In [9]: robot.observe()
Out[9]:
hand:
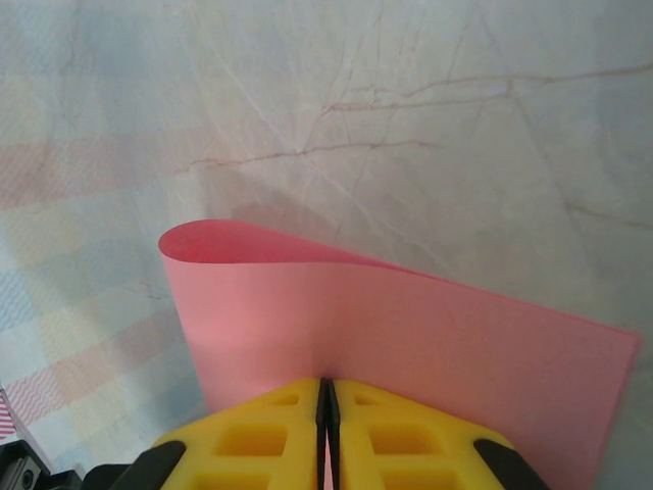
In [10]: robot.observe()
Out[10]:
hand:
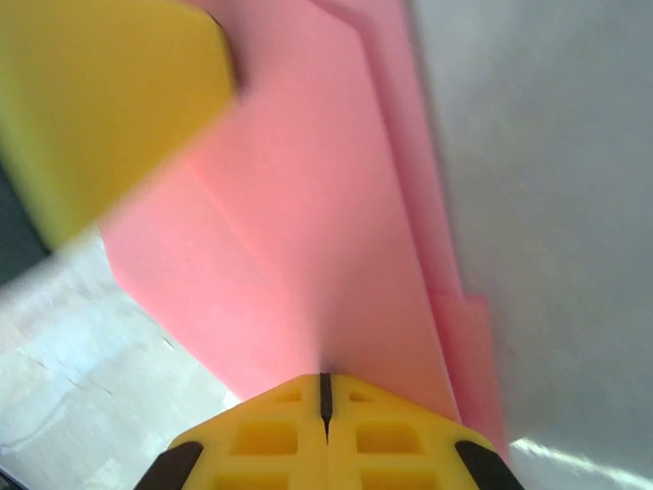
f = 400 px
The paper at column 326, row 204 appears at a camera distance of 7.3 centimetres.
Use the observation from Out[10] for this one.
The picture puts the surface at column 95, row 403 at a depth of 16.8 centimetres.
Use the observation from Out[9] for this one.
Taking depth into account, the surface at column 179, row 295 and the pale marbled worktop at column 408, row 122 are 7.6 centimetres apart.
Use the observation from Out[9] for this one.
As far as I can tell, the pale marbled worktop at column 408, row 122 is 6.1 centimetres from the camera.
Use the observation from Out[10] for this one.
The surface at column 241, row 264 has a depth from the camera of 9.0 centimetres.
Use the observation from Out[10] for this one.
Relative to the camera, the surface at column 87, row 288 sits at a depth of 13.2 centimetres.
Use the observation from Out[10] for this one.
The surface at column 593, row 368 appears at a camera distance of 6.3 centimetres.
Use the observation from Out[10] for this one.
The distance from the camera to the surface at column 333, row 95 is 6.5 centimetres.
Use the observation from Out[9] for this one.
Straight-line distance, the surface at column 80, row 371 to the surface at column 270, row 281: 22.1 centimetres.
